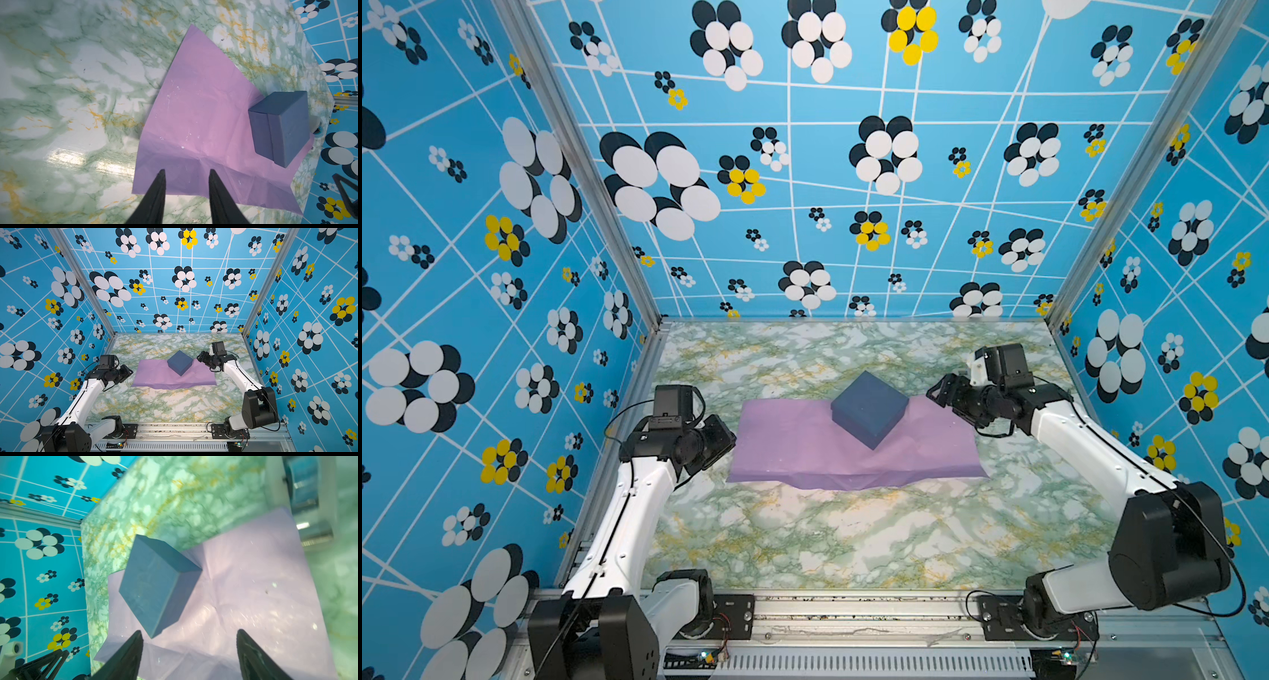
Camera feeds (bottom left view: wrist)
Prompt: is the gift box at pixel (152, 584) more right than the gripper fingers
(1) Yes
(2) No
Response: (2) No

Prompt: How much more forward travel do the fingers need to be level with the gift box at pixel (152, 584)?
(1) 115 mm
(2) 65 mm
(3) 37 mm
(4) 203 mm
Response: (1) 115 mm

